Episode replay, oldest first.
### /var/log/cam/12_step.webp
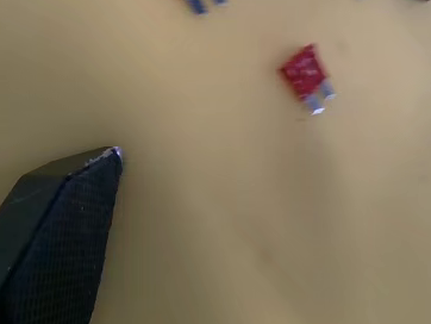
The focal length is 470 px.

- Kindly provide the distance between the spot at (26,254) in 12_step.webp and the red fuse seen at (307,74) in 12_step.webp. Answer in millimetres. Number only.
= 109
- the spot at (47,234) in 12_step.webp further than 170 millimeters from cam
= No.
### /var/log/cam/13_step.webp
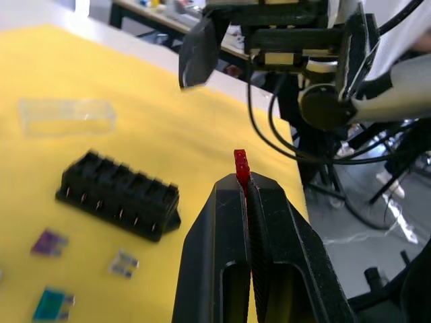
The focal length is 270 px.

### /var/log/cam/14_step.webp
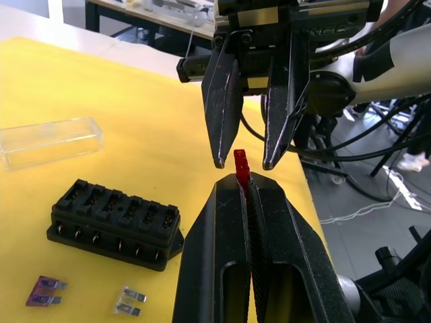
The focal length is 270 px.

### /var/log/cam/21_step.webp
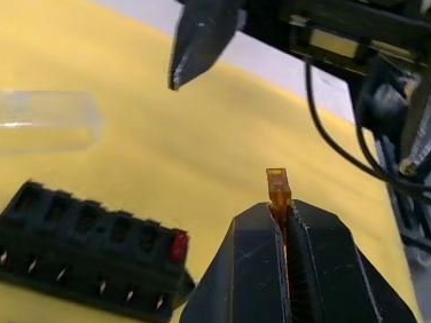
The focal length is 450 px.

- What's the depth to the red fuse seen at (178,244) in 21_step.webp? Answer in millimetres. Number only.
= 224
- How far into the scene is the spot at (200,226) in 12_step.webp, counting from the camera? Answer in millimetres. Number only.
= 109
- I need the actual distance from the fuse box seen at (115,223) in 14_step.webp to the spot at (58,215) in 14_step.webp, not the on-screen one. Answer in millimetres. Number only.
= 43
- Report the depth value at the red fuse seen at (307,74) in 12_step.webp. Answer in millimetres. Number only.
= 148
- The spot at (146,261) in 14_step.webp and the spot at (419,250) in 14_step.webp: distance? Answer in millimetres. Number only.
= 584
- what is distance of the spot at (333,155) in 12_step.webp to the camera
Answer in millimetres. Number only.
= 147
